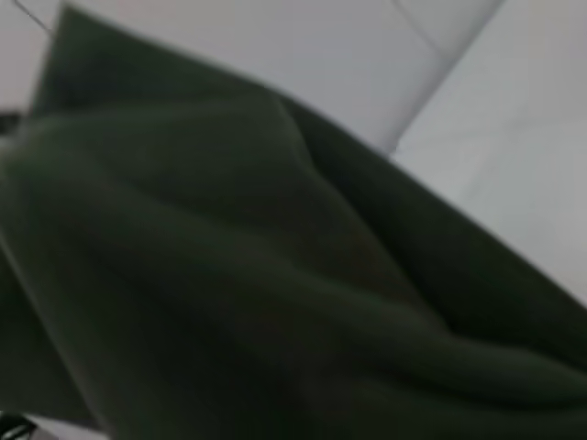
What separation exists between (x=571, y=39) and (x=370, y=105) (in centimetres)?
31.0

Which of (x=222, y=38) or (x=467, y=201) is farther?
(x=222, y=38)

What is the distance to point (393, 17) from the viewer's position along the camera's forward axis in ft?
2.900

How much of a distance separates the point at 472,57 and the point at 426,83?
0.258 feet

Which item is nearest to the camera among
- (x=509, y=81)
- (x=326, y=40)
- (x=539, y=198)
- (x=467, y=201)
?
(x=539, y=198)

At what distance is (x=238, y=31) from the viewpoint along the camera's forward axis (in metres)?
0.804

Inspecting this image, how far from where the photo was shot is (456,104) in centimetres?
79.5

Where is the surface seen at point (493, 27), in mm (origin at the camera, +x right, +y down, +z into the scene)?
(313, -316, 902)

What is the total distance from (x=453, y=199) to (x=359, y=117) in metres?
0.320

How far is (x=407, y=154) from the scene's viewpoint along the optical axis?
31.79 inches

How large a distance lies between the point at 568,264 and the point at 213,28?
1.942 feet

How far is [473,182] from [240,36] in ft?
1.360

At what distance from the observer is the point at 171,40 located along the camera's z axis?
77.5 centimetres

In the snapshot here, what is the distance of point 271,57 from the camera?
2.697 feet

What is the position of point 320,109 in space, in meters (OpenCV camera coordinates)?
(0.033, -0.174, 0.851)

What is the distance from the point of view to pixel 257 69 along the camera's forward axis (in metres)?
0.816

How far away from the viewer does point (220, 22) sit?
0.796m

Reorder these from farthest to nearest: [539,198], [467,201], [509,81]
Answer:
[509,81] → [467,201] → [539,198]

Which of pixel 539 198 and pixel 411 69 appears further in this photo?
pixel 411 69

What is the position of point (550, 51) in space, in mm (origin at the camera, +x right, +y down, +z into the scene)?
(299, -204, 667)

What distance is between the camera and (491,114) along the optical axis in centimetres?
67.5

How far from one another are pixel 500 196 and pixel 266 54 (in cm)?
44.0
